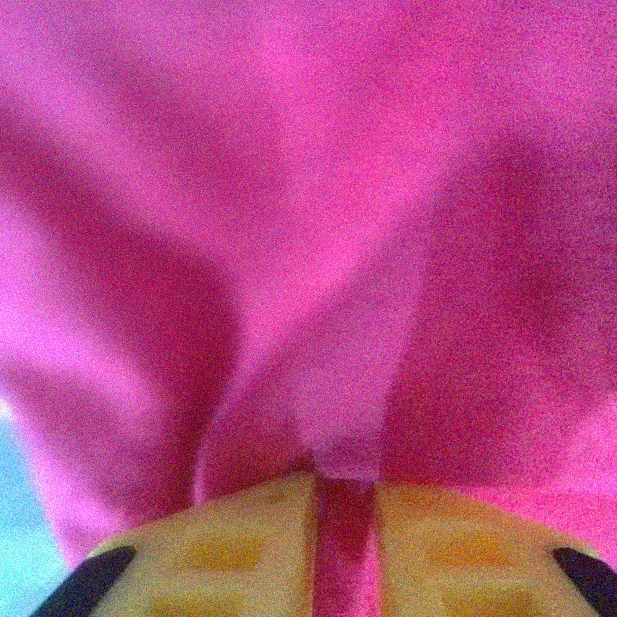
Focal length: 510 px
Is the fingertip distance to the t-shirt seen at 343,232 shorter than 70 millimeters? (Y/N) Y
